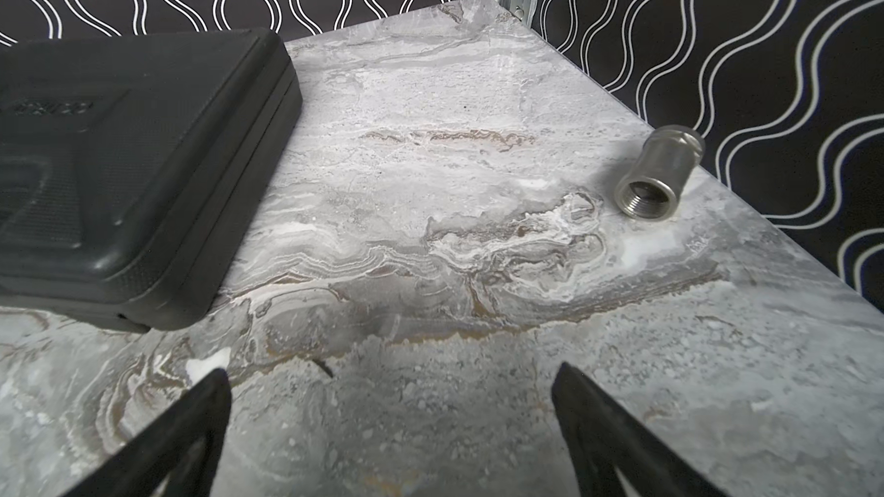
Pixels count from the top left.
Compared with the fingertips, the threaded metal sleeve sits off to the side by 5 inches to the right.
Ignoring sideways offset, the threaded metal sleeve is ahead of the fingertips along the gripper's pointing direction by 4 inches.
